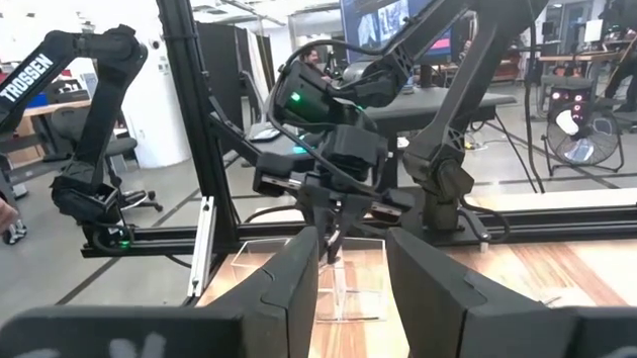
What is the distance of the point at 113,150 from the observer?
9.435 feet

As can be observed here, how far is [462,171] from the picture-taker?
47.7 cm

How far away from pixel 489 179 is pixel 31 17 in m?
5.048

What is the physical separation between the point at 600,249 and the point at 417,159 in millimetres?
290

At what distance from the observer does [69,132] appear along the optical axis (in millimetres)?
2925

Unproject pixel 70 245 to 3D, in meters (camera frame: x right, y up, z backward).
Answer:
(-1.909, -0.510, -2.517)

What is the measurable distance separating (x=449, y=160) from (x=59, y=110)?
11.582 feet

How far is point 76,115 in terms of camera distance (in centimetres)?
295.9

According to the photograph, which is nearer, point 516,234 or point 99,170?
point 516,234

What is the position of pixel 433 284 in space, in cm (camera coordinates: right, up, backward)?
(2.5, -2.3, -7.1)

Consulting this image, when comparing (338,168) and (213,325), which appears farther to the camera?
(338,168)

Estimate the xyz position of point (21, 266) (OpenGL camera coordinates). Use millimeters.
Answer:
(-2061, -608, -2276)

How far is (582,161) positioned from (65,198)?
3.368m

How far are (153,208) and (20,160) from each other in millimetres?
1751

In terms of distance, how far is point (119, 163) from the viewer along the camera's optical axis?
12.453ft

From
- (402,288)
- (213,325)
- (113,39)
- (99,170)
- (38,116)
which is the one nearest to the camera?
(213,325)

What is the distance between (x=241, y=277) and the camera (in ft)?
1.596

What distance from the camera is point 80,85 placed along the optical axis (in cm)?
354.5

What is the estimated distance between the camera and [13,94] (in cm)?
49.5

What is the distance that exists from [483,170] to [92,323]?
3370mm

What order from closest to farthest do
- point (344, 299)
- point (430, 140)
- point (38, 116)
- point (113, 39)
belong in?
point (344, 299) → point (430, 140) → point (113, 39) → point (38, 116)

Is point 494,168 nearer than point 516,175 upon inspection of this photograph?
No

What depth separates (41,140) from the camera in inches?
135.45
